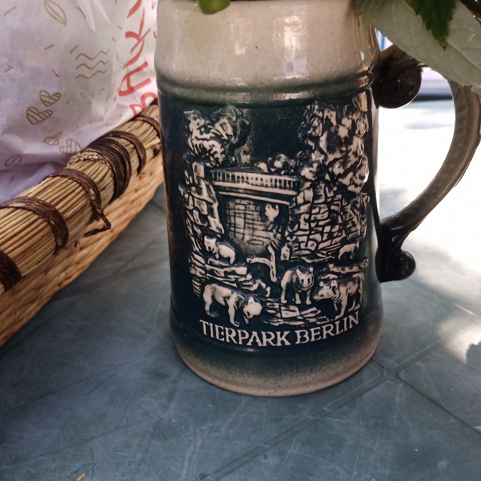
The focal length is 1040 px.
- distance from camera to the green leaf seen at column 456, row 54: 33.2 centimeters
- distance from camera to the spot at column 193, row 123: 36.2 centimeters
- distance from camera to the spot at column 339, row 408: 39.8 centimeters
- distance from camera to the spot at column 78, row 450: 38.2 centimeters
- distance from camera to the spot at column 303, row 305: 38.2 centimeters
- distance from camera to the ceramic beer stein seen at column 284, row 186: 36.1 centimeters
